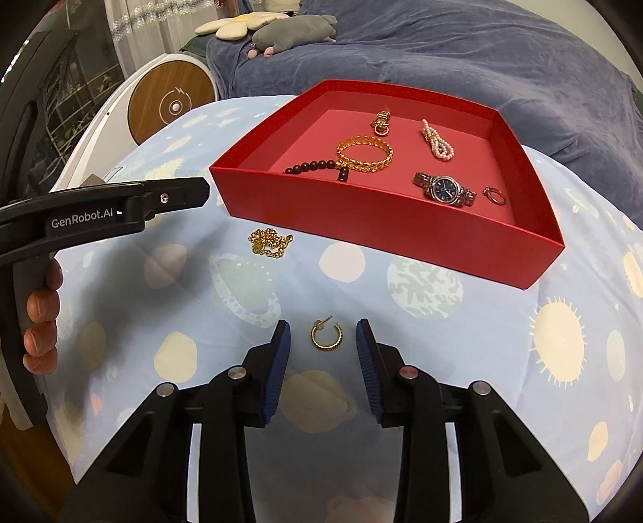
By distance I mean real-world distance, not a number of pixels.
distance point (248, 106) and point (432, 155)
Tell me briefly. 33.3 cm
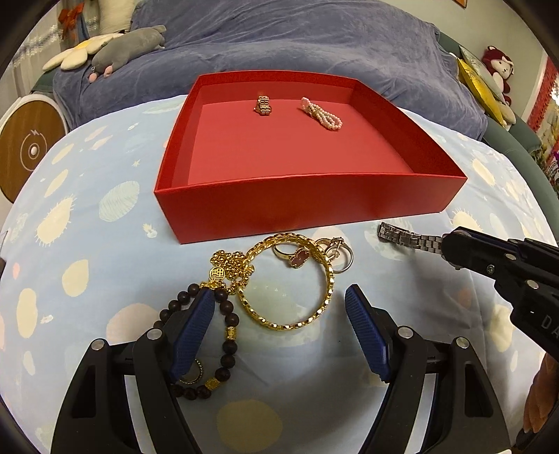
distance point (351, 88) and point (116, 331)
Tell me briefly. 40.4 cm
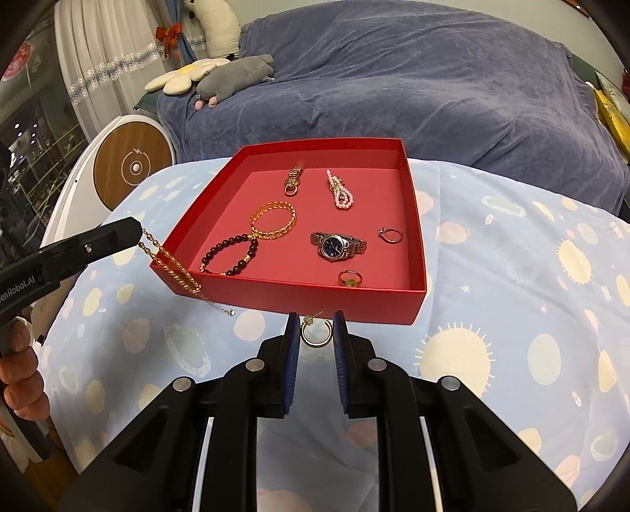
distance point (150, 315) and point (453, 243)
Tell me briefly. 33.2 cm
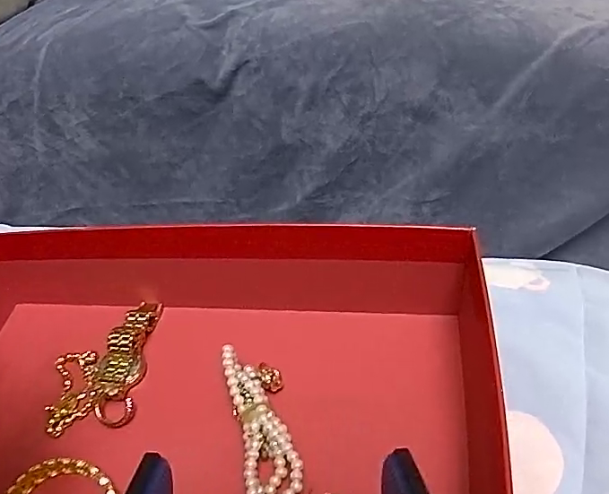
distance point (283, 293) and point (453, 249)
Tell me briefly. 7.8 cm
